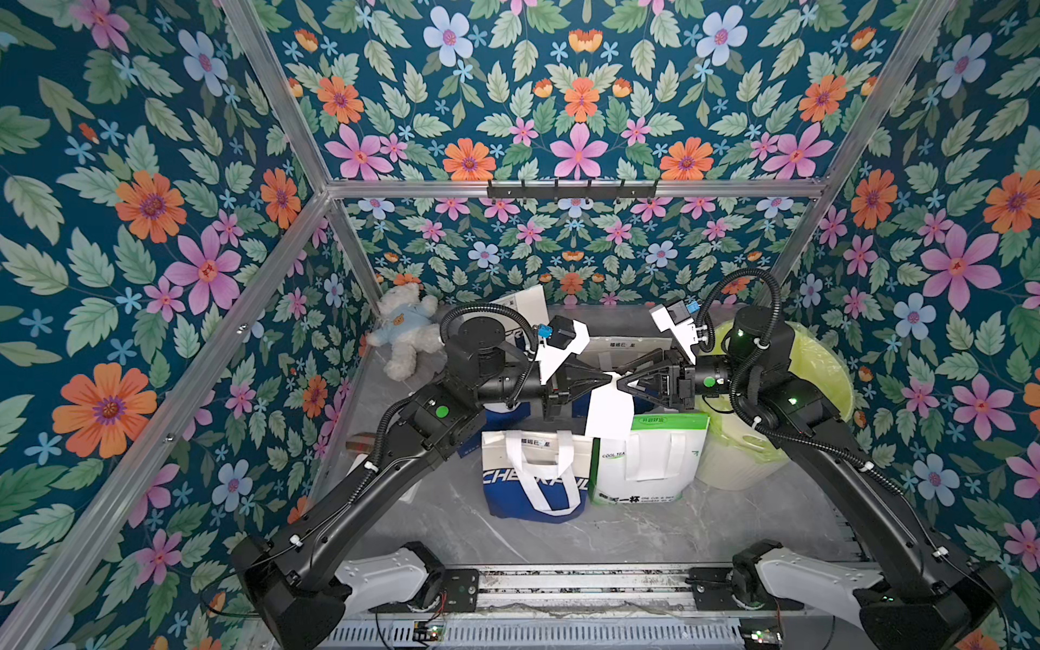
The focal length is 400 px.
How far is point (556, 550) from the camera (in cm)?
80.7
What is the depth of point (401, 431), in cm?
46.8
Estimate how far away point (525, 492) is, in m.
0.702
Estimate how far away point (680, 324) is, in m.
0.542
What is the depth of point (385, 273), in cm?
116.6
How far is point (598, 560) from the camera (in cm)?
79.2
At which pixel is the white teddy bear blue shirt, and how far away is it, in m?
(404, 324), 1.071 m
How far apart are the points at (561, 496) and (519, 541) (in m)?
0.187
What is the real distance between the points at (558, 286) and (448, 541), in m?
0.743
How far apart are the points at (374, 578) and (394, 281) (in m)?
0.859
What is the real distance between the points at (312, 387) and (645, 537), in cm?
82.7
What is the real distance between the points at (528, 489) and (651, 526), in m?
0.310
